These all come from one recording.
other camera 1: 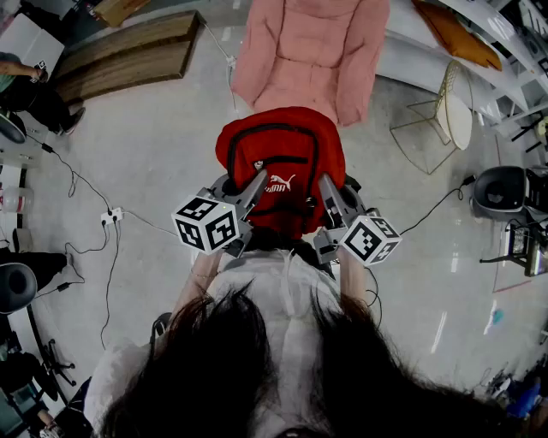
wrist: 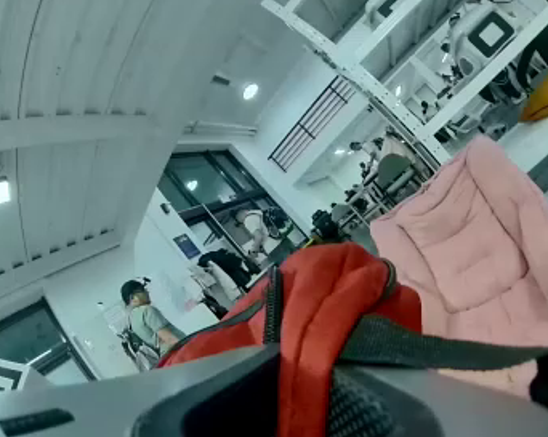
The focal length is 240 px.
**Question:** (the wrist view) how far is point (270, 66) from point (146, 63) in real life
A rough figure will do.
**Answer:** Approx. 505 cm

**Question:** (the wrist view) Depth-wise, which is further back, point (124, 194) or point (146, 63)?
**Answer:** Point (124, 194)

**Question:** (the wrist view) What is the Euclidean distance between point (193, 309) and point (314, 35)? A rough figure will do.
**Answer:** Approx. 301 cm

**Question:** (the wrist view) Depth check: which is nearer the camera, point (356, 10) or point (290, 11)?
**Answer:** Point (290, 11)

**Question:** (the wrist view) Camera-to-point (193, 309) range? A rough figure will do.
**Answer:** Approx. 287 cm

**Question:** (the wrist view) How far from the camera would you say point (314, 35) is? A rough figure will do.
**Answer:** Approx. 91 cm

